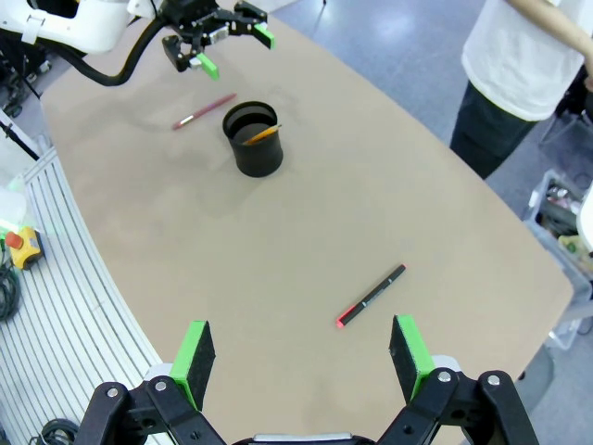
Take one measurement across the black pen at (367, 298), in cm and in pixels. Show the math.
Real size ≈ 13.3 cm
Edges: (337, 325), (405, 266)
Apparent size = √((405 - 337)² + (325 - 266)²) = 90 px
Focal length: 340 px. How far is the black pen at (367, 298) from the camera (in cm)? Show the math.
Distance from the camera = focal length · real size / apparent size = 340 · 13.3 / 90 = 50.2 cm
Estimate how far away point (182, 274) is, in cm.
50.6
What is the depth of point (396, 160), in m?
0.555
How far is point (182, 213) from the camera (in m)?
0.541
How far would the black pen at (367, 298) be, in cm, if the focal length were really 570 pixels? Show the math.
Distance from the camera = focal length · real size / apparent size = 570 · 13.3 / 90 = 84.2 cm
